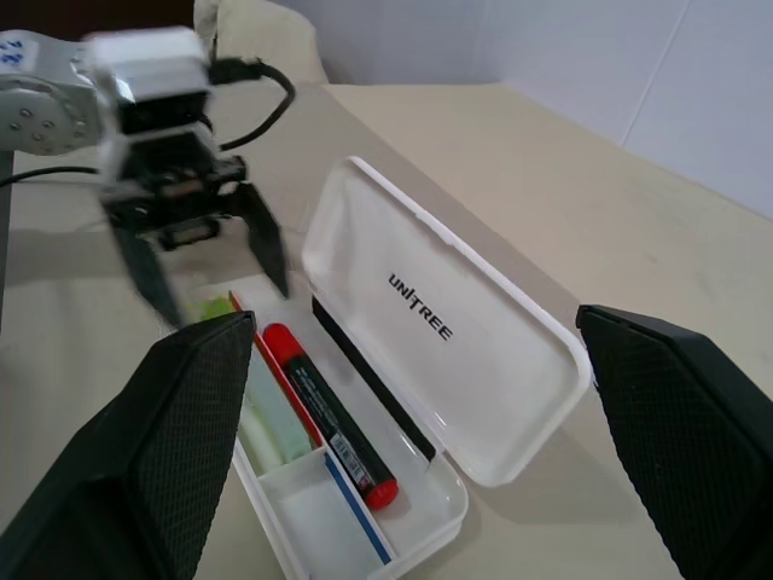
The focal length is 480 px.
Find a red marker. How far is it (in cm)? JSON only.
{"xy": [368, 474], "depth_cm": 22.3}
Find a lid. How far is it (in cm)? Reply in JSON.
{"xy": [476, 361], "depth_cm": 22.7}
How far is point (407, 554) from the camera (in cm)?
20.1
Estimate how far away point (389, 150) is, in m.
0.55
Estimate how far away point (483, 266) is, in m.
0.21
